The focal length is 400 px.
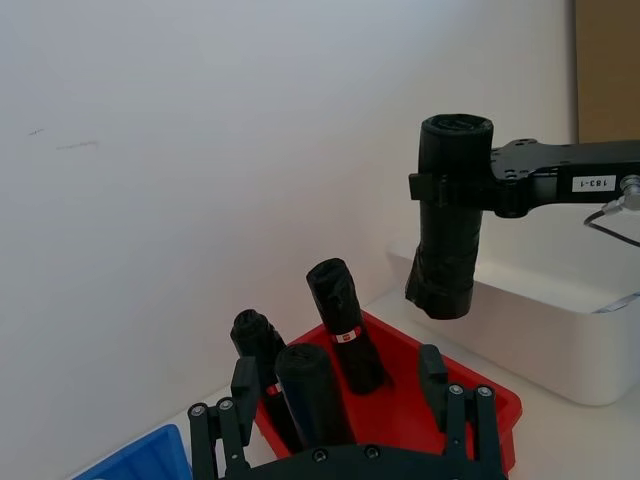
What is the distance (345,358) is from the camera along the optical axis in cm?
42.8

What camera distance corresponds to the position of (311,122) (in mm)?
531

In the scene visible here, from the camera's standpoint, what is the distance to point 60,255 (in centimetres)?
41.9

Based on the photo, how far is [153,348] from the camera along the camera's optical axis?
1.586ft

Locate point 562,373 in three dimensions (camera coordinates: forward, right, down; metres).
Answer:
(0.356, 0.219, 0.127)

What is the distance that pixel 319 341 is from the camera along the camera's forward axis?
480mm

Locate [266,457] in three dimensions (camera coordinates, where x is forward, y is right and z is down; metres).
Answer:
(0.414, -0.059, 0.236)

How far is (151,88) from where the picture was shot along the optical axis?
0.43 m

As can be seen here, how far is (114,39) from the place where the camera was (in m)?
0.41

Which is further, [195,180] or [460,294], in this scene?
[195,180]

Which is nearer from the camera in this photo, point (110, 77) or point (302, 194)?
point (110, 77)

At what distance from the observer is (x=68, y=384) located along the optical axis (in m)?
0.44

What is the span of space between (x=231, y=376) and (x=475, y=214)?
1.356ft

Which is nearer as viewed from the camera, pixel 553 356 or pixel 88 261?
pixel 553 356

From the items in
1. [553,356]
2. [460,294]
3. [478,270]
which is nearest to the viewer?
[460,294]

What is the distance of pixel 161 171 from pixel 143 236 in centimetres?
7.8

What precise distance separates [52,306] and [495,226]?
0.58m

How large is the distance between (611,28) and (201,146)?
28.28 inches

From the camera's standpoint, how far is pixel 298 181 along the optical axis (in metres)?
0.54

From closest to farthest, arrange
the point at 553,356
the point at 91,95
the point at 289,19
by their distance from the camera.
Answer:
the point at 553,356, the point at 91,95, the point at 289,19

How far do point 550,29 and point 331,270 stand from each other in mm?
665

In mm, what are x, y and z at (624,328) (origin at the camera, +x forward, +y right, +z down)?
(310, 240, 75)

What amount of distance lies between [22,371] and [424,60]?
0.66 metres
